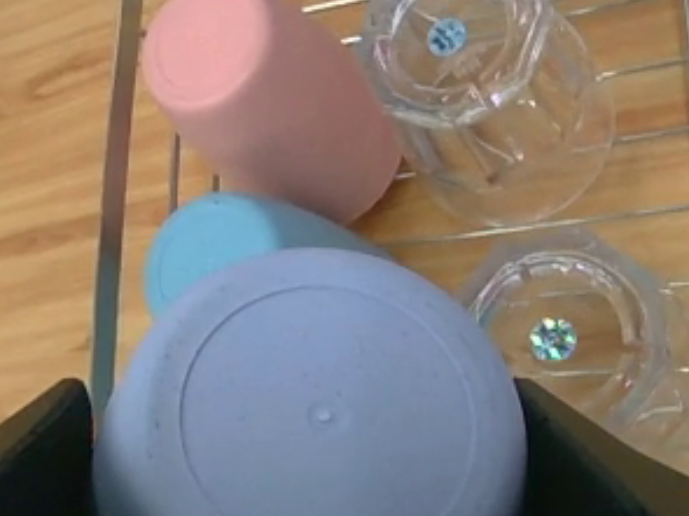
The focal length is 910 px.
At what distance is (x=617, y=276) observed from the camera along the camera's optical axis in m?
0.260

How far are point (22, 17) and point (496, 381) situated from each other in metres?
0.499

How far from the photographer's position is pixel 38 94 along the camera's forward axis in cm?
51.9

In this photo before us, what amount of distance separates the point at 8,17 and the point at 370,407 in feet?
1.669

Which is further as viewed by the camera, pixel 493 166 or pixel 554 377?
pixel 493 166

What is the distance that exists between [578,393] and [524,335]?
0.023 meters

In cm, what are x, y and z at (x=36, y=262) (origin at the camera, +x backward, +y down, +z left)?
(-48.7, 0.3, 16.8)

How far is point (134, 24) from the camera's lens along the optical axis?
36.5cm

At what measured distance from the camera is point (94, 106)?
501 mm

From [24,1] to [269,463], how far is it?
507mm

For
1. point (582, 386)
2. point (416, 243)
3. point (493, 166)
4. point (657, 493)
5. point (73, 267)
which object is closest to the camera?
point (657, 493)

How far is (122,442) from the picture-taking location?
0.362 feet

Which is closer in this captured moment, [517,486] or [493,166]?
[517,486]

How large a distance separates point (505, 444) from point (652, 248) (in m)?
0.277

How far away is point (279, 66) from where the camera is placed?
30.5 cm

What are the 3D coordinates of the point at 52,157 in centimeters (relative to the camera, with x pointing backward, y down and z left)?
(-50.3, -5.6, 16.4)

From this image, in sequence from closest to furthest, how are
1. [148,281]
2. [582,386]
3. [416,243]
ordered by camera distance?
1. [582,386]
2. [148,281]
3. [416,243]

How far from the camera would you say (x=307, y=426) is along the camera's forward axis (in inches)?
4.27

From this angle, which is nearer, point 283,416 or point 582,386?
point 283,416

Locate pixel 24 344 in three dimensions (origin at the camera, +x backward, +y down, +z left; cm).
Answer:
(-47.6, 4.6, 17.1)

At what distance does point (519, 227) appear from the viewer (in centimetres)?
38.7

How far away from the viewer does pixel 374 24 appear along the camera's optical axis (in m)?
0.311
